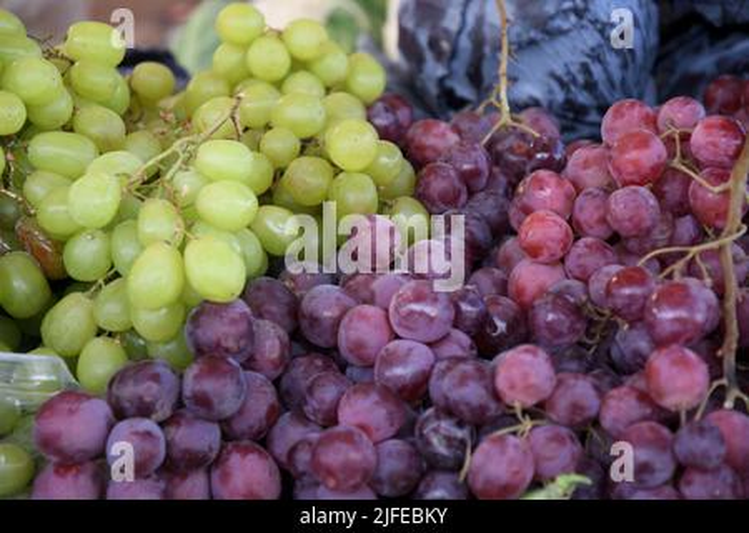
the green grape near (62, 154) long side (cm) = 2.4
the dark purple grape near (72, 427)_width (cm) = 2.1
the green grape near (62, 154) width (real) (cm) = 1.5
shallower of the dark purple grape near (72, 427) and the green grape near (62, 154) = dark purple grape
